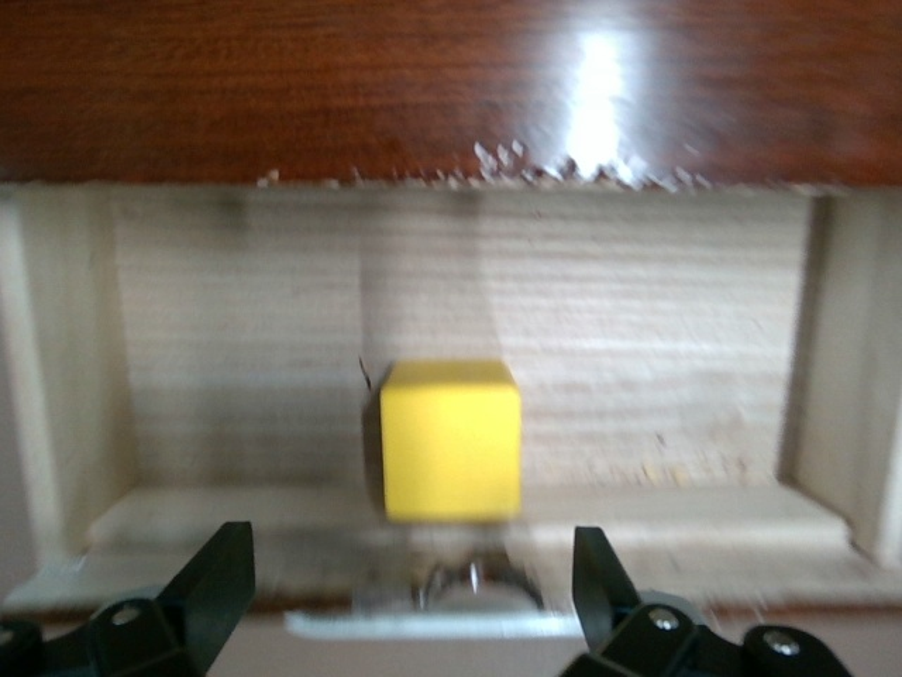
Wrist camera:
Tell me how wide the small bright yellow block is. Measure in inches. Answer in JSON.
=> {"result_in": 1.9}
the depth at the small bright yellow block? Measure in inches. Answer in JSON.
=> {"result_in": 7.7}
